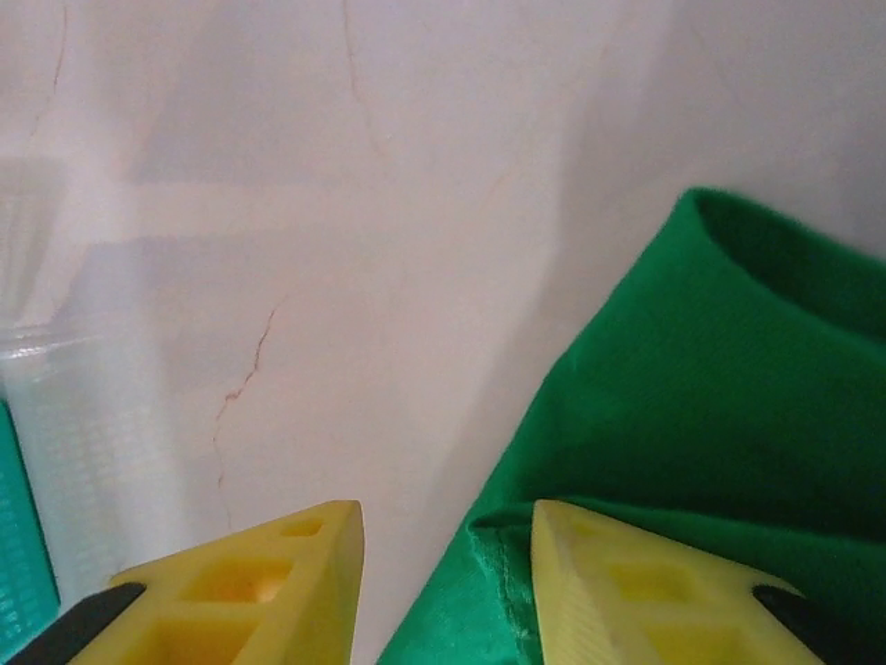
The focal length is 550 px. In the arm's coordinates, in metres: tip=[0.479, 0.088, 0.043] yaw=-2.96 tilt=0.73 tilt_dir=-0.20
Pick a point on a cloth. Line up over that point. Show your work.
Cloth: pixel (712, 414)
Where the gripper would land: (484, 502)
Gap right in the image ≈ 0.036 m
Gap up in the image ≈ 0.026 m
Image right, in the arm's axes = (cos(yaw), sin(yaw)) = (cos(-2.96), sin(-2.96)) = (-0.984, -0.181)
Image up, in the arm's axes = (-sin(yaw), cos(yaw)) = (0.181, -0.984)
Move = gap right · image right + gap up · image up = 0.036 · (-0.984, -0.181) + 0.026 · (0.181, -0.984) = (-0.031, -0.032) m
Goal = tip + move = (0.479, 0.088) + (-0.031, -0.032) = (0.448, 0.056) m
Length of the move = √((-0.031)² + (-0.032)²) = 0.045 m
Lined up before the move (within 0.02 m)? 0.045 ≥ 0.02, so no
